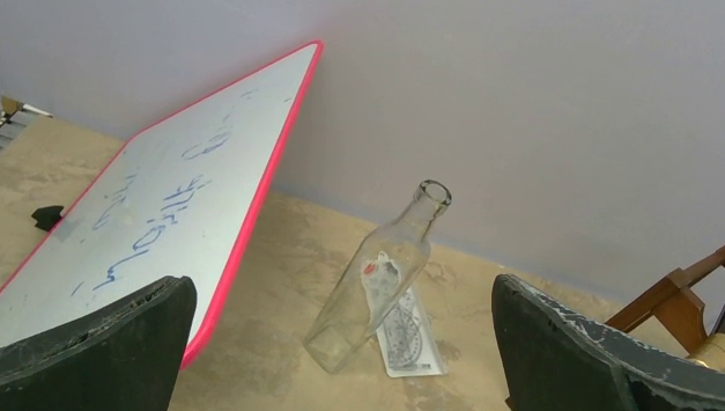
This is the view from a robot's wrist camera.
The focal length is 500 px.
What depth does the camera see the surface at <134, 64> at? 60 centimetres.
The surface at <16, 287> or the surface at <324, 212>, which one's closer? The surface at <16, 287>.
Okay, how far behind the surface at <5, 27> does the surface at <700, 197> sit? 11 centimetres.
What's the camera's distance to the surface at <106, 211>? 47 centimetres.
